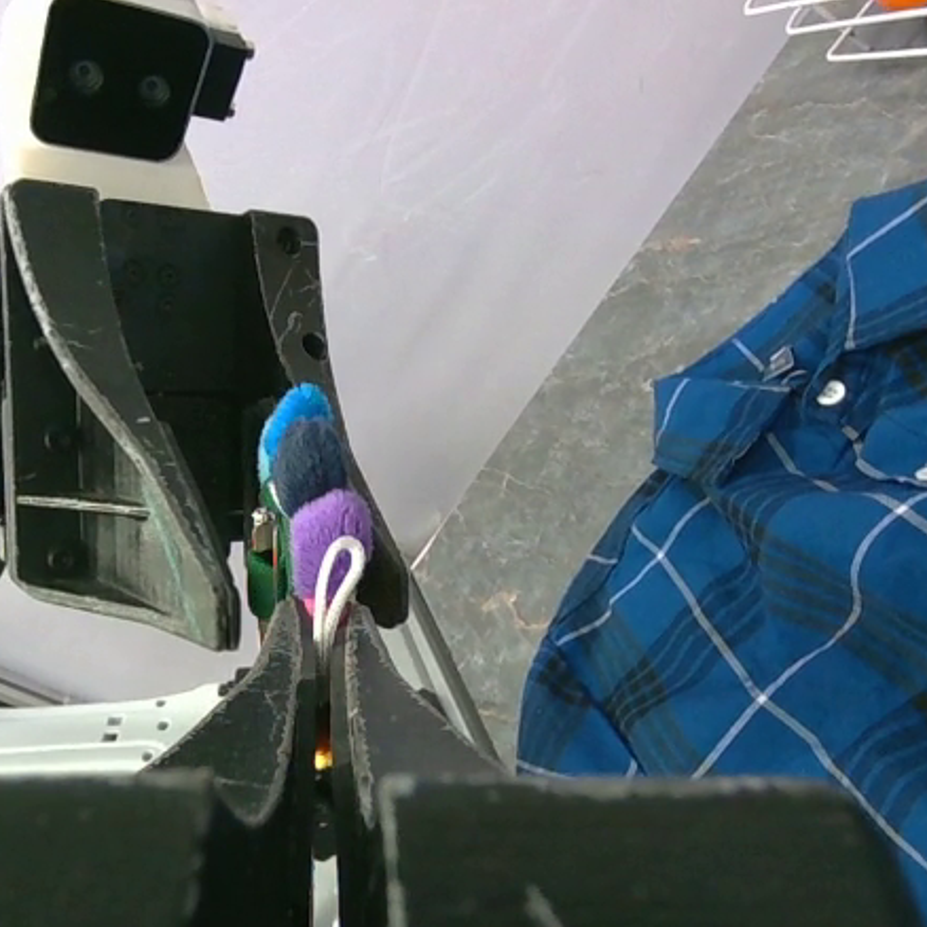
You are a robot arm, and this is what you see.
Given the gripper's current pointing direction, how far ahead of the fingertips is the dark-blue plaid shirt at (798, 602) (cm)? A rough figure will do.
11 cm
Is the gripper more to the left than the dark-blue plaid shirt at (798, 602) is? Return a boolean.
true
